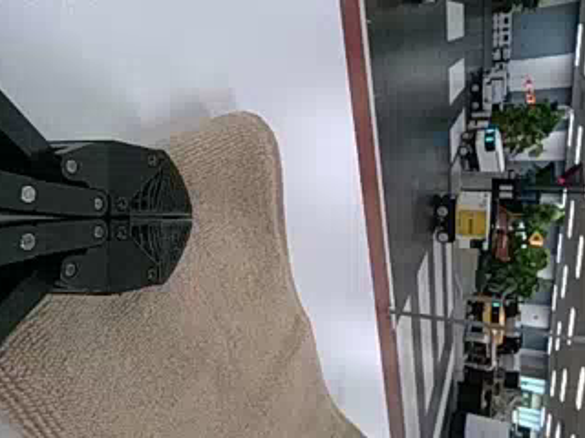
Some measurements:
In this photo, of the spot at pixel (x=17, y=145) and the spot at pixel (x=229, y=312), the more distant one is the spot at pixel (x=229, y=312).
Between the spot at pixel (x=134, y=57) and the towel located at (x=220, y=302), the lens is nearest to the spot at pixel (x=134, y=57).
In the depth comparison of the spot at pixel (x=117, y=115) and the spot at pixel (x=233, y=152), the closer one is the spot at pixel (x=117, y=115).
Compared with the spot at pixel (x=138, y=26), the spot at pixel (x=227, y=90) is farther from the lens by 57 millimeters.
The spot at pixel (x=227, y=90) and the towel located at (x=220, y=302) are 139 millimeters apart.
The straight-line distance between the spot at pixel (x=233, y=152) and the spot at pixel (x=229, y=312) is 102 millimeters.
